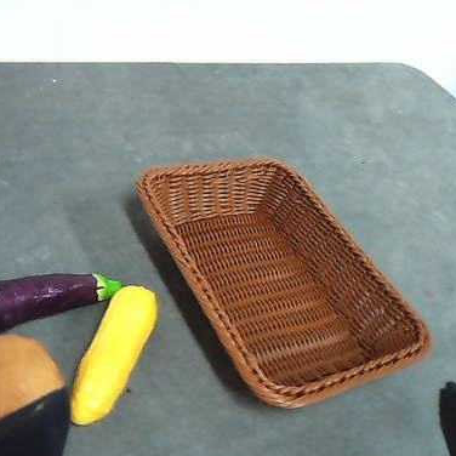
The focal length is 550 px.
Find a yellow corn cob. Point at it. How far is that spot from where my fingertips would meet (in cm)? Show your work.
Where the fingertips would meet: pixel (256, 403), depth ≈ 13.3 cm
Yellow corn cob: pixel (112, 352), depth ≈ 43.0 cm
Ahead = object depth − fingertip depth = 43.0 − 13.3 = 29.7 cm
Right of the fingertips ≈ -11.3 cm
Down from the fingertips ≈ 2.0 cm
Total distance = √(ahead² + right² + down²) = √(29.7² + (-11.3)² + 2.0²) = 31.8 cm
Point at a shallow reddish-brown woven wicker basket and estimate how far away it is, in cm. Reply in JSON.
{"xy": [278, 273], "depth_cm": 58.8}
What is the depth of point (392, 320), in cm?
52.5
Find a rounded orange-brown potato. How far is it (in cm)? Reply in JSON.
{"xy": [15, 375], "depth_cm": 37.1}
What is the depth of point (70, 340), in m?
0.470
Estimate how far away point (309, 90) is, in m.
0.915
